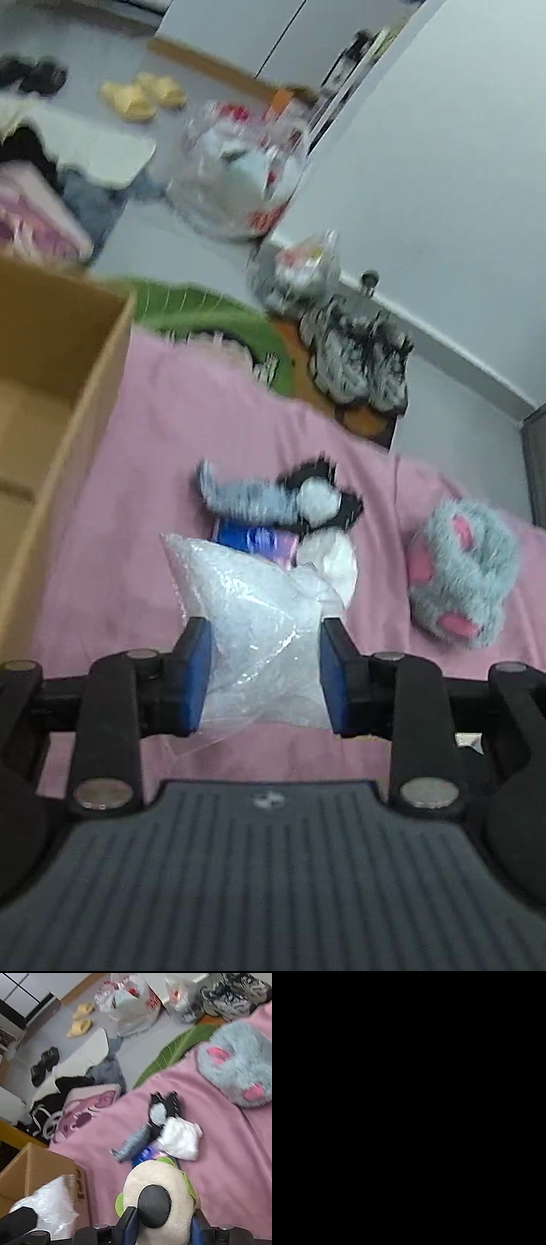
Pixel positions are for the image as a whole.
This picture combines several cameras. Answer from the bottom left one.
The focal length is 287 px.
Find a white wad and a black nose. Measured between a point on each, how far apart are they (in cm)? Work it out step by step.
White wad: pixel (181, 1138), depth ≈ 30.0 cm
Black nose: pixel (160, 1215), depth ≈ 12.7 cm
Gap in the image plane ≈ 4.4 cm
Depth gap = 30.0 - 12.7 = 17.3 cm
Straight-line distance = sqrt(gap in the image plane^2 + depth gap^2) = sqrt(4.4^2 + 17.3^2) = 17.9 cm
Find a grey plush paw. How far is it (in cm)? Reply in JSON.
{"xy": [244, 1064], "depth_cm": 25.2}
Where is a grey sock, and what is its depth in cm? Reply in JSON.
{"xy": [131, 1146], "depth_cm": 33.7}
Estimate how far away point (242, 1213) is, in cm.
25.3
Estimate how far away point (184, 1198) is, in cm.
13.0
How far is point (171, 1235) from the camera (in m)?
0.126
